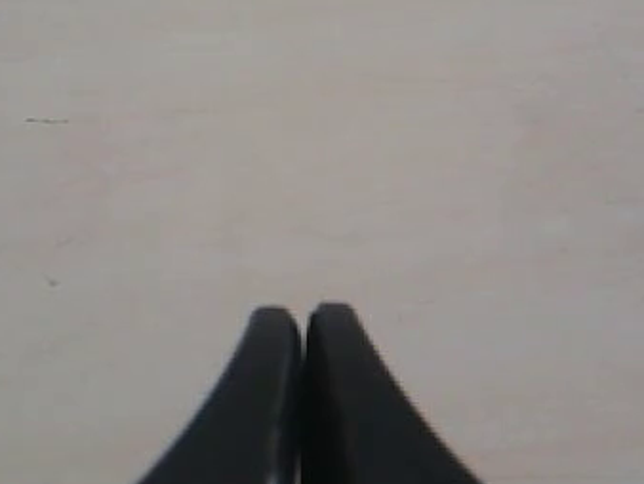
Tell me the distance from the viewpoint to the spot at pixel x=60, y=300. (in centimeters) It's 37.3 cm away.
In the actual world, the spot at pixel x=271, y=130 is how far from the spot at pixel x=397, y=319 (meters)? The distance is about 0.133 m.
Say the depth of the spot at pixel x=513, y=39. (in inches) Somewhere near 18.9 in.
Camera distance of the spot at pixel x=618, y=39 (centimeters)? Looks like 47.1 cm.
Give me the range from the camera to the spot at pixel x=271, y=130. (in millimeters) The depth is 442 mm.
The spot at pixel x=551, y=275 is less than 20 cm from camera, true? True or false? false
